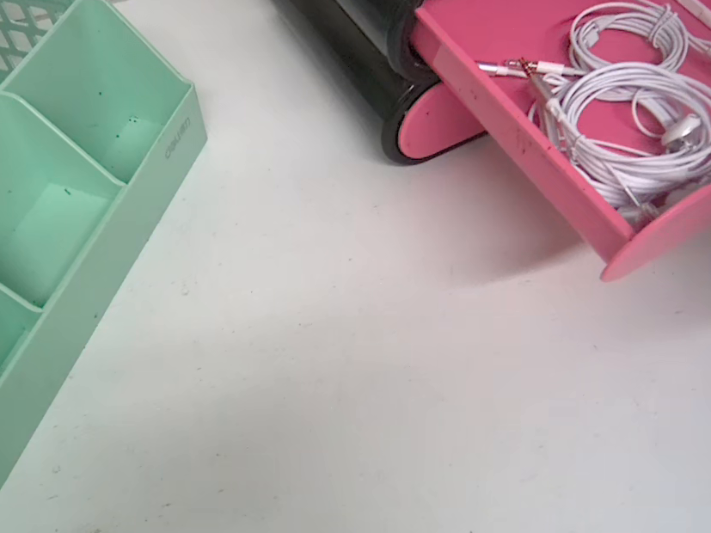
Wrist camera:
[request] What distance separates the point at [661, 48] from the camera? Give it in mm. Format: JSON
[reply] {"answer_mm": 315}
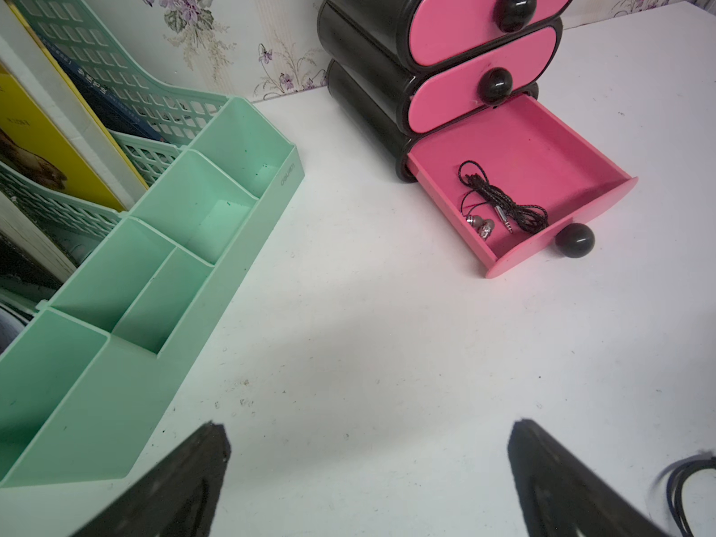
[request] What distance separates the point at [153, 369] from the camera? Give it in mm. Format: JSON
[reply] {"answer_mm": 238}
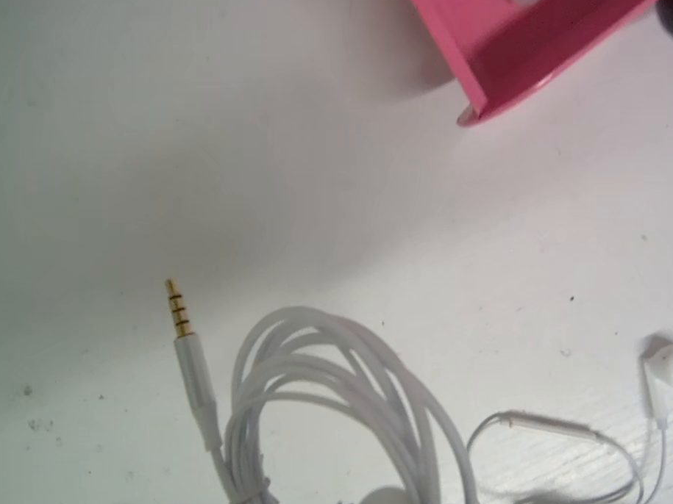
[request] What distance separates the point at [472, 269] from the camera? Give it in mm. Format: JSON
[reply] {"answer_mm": 205}
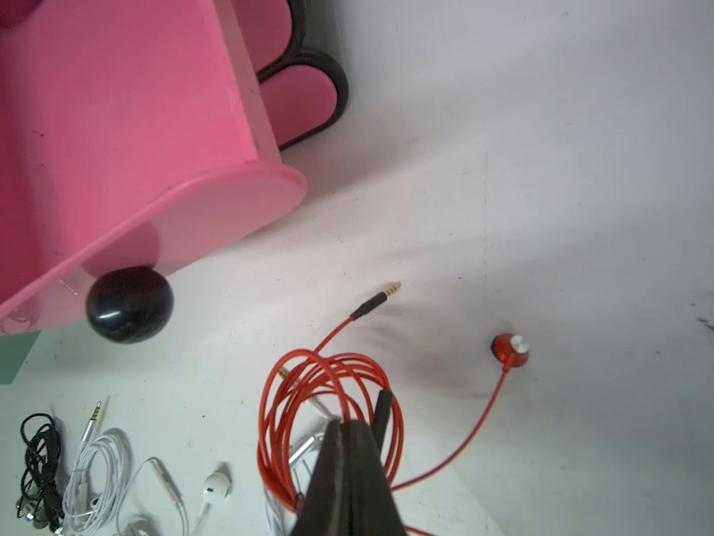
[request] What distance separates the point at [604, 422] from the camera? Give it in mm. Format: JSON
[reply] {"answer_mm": 138}
